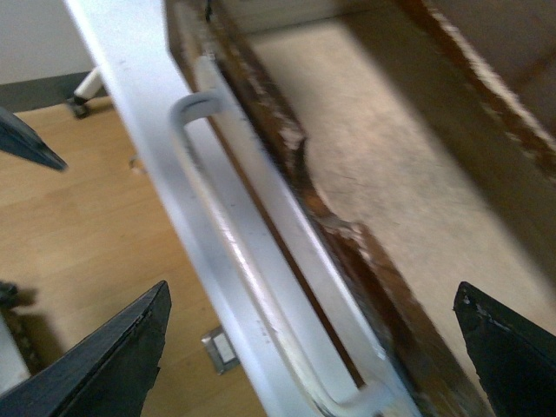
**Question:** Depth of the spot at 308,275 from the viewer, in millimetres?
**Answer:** 160 mm.

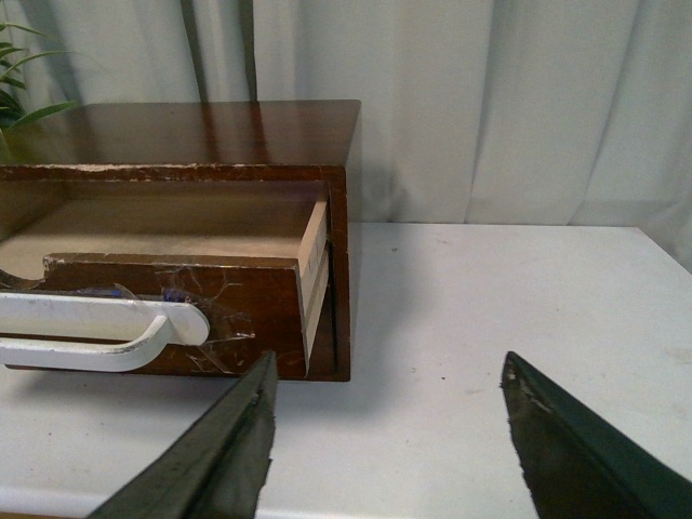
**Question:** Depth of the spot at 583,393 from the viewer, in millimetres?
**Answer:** 393 mm.

